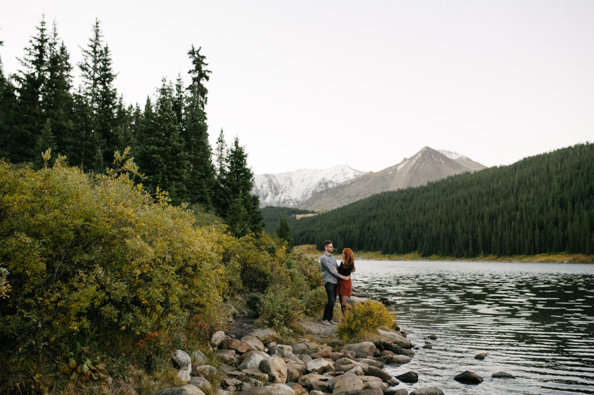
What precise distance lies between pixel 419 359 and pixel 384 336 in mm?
1830

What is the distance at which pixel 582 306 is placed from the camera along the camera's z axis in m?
26.6

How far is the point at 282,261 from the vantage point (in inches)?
975

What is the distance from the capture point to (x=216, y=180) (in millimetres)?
48531

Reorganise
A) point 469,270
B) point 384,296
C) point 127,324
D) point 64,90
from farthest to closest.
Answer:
point 469,270 → point 64,90 → point 384,296 → point 127,324

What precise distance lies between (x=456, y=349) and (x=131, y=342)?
13.5 meters

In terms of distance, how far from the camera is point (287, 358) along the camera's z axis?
1152cm

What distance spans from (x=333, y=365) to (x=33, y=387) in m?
8.52

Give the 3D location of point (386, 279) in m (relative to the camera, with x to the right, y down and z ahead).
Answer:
(13.21, 12.10, 54.69)

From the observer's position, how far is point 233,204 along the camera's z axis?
109 ft

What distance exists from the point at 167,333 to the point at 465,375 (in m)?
9.38

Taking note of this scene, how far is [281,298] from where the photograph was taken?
14.8 metres

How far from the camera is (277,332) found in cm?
1345

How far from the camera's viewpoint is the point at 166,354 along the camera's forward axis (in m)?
7.98

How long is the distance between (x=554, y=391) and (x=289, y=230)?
51.2 metres

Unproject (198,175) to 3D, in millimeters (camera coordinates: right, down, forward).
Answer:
(-12237, -2763, 45906)

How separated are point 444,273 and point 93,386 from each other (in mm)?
70198

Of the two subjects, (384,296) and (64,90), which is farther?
(64,90)

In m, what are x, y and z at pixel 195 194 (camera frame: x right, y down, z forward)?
(-12.46, -0.32, 45.66)

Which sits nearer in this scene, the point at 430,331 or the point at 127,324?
the point at 127,324

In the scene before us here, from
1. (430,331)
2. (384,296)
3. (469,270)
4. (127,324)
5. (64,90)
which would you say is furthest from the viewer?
(469,270)

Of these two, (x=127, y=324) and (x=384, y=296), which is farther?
(x=384, y=296)

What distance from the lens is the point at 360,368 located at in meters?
11.6
